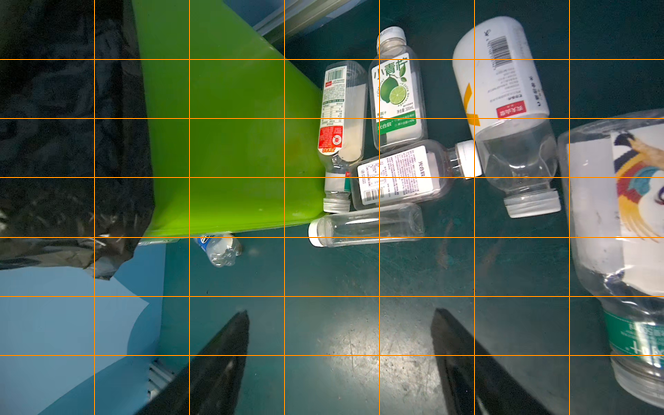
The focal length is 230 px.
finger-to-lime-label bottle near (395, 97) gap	277 millimeters
